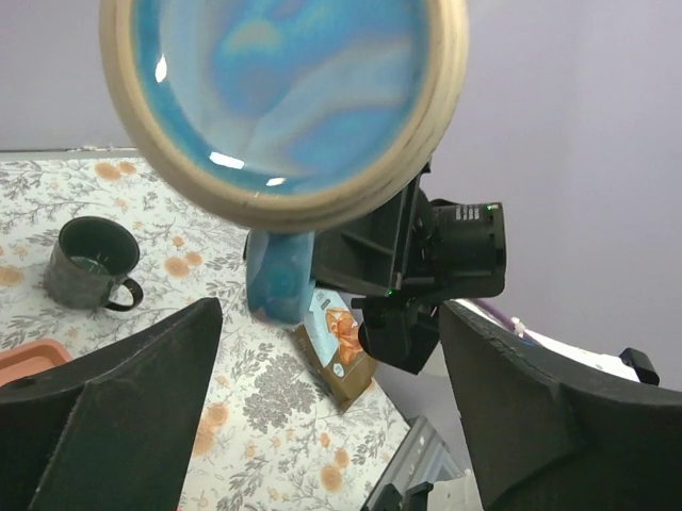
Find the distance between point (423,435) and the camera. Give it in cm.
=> Approximately 82.3 cm.
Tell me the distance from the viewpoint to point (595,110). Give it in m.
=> Roughly 0.575 m from the viewpoint.
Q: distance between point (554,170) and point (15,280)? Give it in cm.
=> Estimated: 73.9 cm.
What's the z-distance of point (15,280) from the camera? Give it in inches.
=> Maybe 19.5 in.
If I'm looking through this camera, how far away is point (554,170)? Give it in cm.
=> I'd say 61.8 cm.
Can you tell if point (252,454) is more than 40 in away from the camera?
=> nope
